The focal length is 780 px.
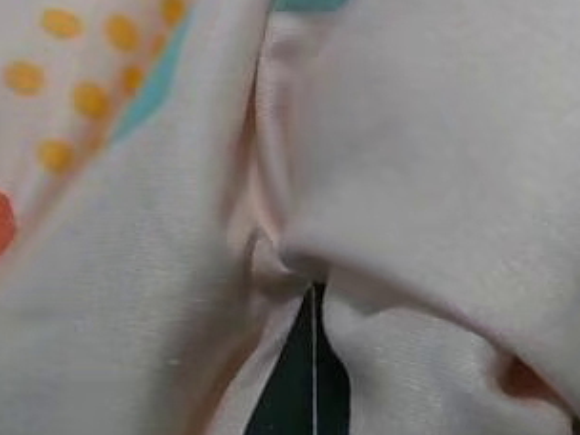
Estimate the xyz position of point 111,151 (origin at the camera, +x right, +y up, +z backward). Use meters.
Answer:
(-0.025, 0.009, -0.108)

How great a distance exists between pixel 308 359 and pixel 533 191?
27 mm

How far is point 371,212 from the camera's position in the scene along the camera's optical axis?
7.4 cm

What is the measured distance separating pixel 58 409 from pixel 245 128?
0.139 ft

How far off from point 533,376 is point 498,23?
0.035m

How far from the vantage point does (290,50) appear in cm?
10.2

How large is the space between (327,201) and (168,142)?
0.030 metres

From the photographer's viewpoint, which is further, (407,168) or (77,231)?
(77,231)

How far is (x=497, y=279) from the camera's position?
6.4cm

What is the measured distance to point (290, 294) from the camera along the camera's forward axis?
3.84 inches

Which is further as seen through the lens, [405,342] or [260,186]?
[260,186]

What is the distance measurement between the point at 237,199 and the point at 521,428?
5.0cm

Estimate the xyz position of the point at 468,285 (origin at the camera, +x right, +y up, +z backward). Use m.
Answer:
(0.015, -0.006, -0.065)

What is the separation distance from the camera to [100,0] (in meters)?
0.128

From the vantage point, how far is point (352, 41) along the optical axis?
92 millimetres

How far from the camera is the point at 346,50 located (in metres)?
0.092

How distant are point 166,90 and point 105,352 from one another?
3.6cm

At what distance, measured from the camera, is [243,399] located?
0.322 ft

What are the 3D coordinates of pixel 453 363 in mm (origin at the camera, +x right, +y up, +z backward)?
(14, -12, -65)

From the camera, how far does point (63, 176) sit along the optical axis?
12.2cm

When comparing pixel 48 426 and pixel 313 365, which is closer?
pixel 313 365
